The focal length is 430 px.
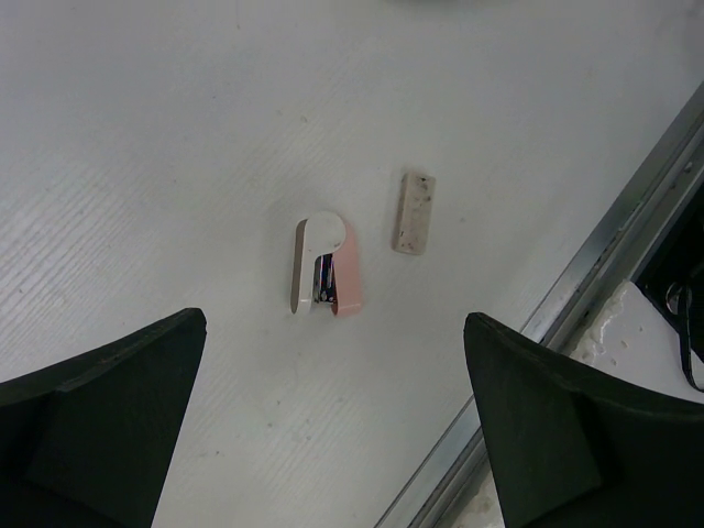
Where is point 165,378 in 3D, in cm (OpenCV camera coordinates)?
(-5.1, 3.0, 11.9)

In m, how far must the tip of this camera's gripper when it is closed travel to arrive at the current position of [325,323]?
0.135

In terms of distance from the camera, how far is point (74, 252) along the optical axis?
242 millimetres

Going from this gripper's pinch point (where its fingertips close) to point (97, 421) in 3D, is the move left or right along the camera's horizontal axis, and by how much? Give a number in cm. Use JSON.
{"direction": "left", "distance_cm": 4.6}

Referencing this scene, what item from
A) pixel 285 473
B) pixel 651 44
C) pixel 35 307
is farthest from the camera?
pixel 651 44

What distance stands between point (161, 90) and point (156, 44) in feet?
0.089

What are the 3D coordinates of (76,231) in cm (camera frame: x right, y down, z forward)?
(-15.4, -2.2, 24.2)

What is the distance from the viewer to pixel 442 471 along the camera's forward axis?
31.2 cm

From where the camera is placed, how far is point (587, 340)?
34.4 centimetres

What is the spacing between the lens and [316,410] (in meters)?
0.283

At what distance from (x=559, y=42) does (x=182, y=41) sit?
0.907 feet

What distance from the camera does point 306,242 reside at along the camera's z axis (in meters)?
0.252

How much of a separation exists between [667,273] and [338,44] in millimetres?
321

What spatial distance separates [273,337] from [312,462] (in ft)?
0.290

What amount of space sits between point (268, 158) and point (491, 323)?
0.626 ft

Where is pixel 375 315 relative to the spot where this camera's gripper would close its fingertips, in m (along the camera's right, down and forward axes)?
(0.024, 0.013, 0.143)

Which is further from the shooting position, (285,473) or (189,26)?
(285,473)

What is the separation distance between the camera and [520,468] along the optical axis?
3.98 inches

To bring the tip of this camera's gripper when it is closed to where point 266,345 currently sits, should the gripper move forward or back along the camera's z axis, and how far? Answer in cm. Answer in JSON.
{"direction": "forward", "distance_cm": 12.3}

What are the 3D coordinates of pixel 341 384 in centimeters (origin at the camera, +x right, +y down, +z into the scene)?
(-0.4, 7.6, 28.7)

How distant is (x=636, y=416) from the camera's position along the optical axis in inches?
2.44

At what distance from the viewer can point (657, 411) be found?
6.5 centimetres

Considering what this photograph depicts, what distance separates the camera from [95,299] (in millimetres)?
245

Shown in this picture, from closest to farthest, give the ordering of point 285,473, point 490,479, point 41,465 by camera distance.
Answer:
1. point 41,465
2. point 285,473
3. point 490,479

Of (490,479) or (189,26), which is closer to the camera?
(189,26)

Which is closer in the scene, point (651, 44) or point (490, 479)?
point (490, 479)

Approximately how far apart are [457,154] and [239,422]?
23.4cm
